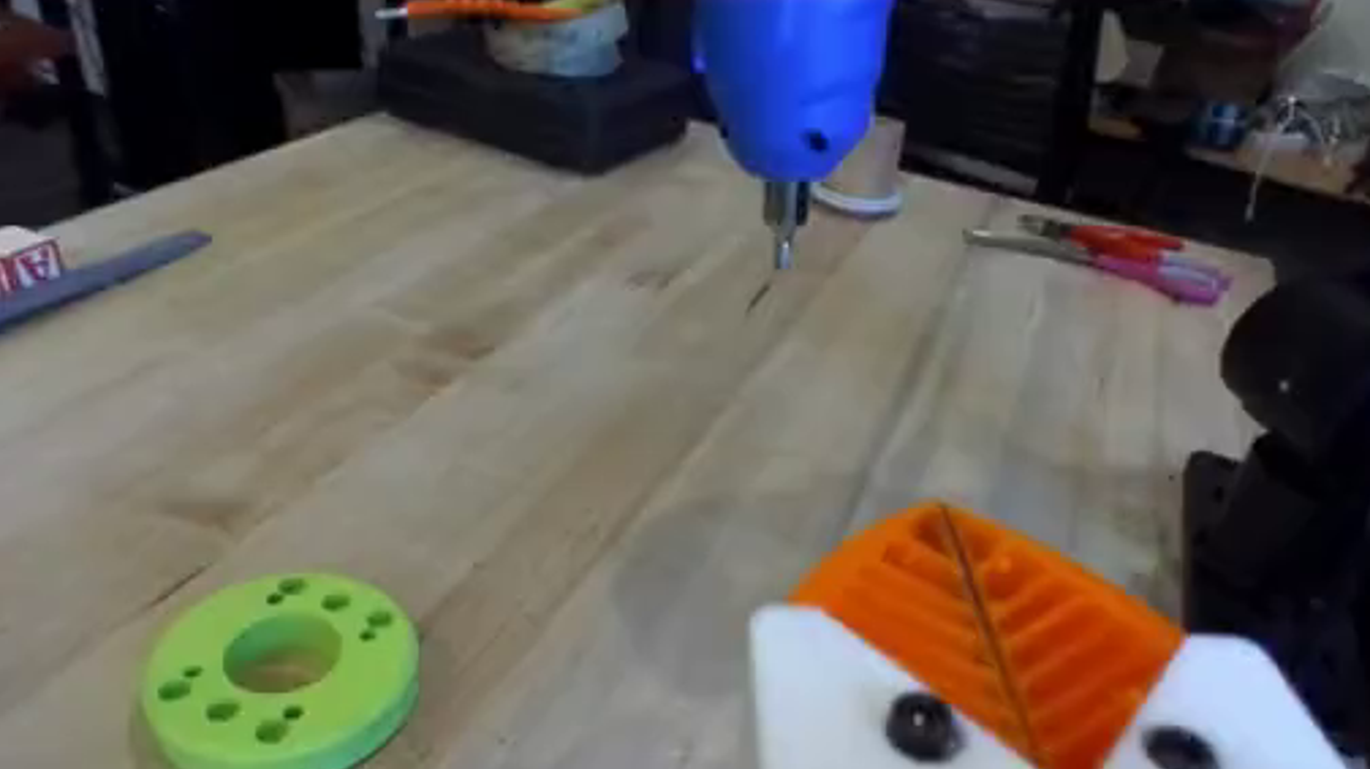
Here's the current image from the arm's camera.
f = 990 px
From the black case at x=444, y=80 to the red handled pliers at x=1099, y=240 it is 55.7 cm.
